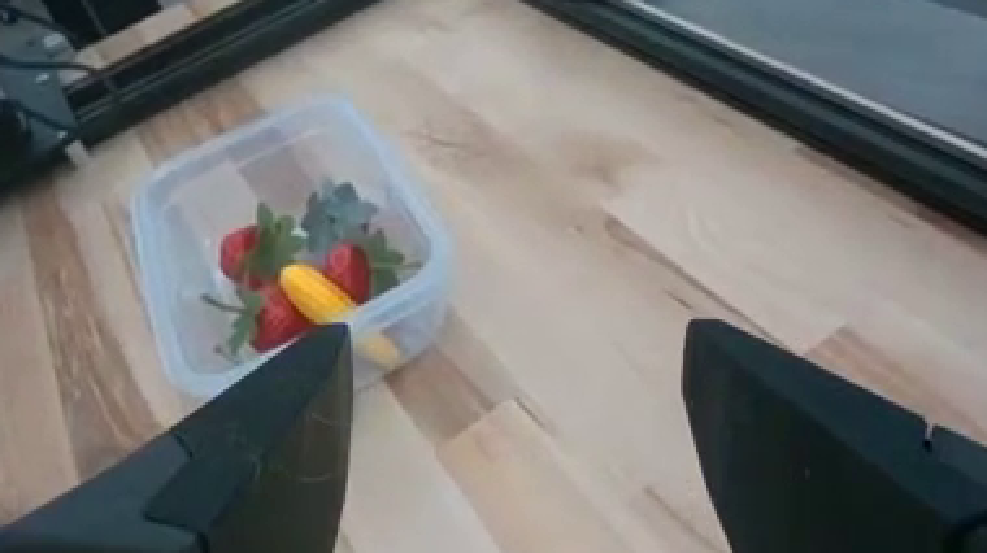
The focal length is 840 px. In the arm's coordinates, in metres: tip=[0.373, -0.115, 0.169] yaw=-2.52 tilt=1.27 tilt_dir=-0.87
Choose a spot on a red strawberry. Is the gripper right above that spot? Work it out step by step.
Red strawberry: at (346, 268)
Going straight down, the gripper lands: below the picture
Gap right in the picture ≈ -0.088 m
Gap up in the picture ≈ 0.196 m
Picture right, in the arm's axes = (cos(yaw), sin(yaw)) = (cos(-2.52), sin(-2.52)) = (-0.813, -0.582)
Picture up, in the arm's axes = (-sin(yaw), cos(yaw)) = (0.582, -0.813)
Move = gap right × picture right + gap up × picture up = -0.088 × (-0.813, -0.582) + 0.196 × (0.582, -0.813) = (0.186, -0.108) m
New position = tip + move = (0.373, -0.115) + (0.186, -0.108) = (0.559, -0.223) m
Distance to move = √(0.186² + (-0.108)²) = 0.215 m
Lined up (within 0.02 m)? 0.215 ≥ 0.02, so no
